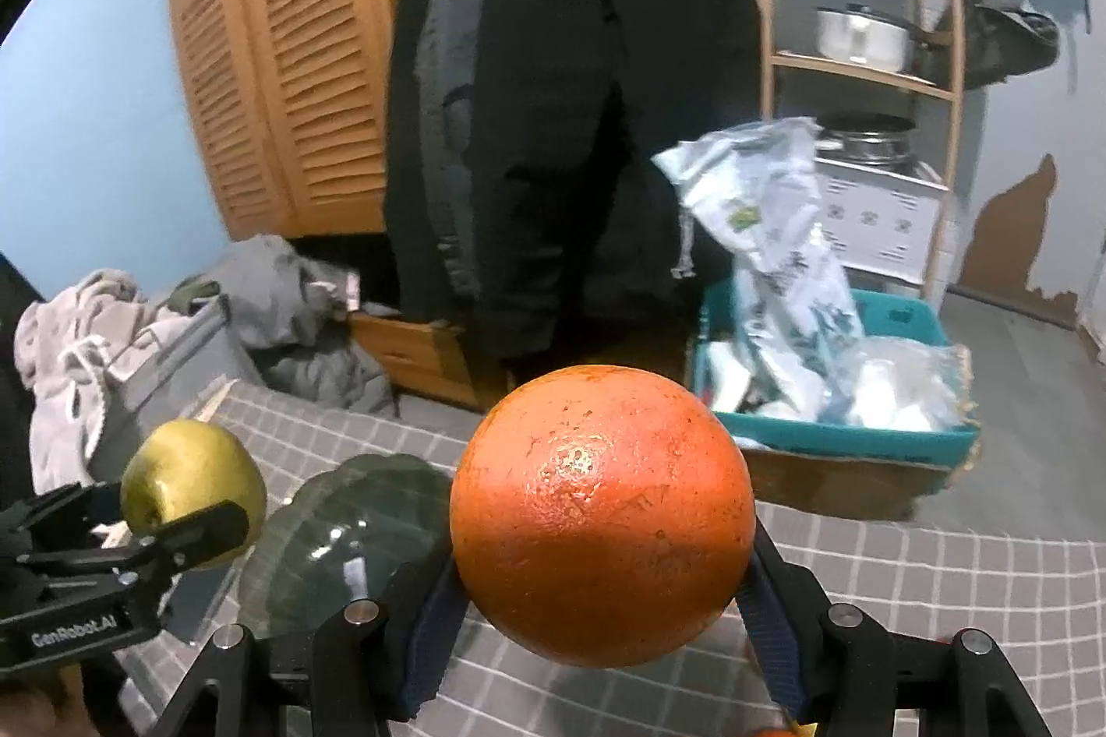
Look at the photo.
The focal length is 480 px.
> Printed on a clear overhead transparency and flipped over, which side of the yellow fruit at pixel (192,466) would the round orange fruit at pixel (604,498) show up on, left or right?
left
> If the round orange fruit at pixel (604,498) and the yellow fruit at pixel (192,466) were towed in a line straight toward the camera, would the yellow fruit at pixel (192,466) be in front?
no
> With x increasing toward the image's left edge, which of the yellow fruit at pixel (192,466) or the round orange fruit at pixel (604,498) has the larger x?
the yellow fruit
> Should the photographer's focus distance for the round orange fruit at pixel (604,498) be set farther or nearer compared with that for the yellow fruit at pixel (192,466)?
nearer
